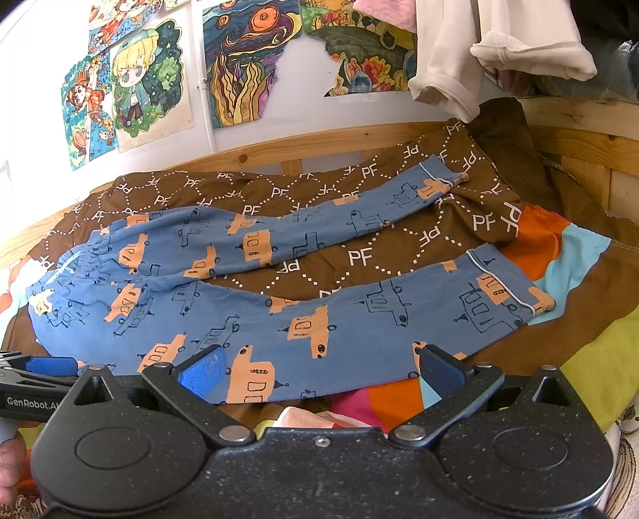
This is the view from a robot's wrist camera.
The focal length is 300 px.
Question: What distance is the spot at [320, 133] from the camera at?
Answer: The depth is 61.0 cm.

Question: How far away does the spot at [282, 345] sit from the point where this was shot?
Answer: I'd estimate 27.3 cm.

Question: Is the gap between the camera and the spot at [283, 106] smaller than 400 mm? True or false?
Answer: False

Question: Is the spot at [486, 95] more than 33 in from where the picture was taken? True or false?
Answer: False

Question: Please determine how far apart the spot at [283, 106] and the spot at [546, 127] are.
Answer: I get 59.7 cm.

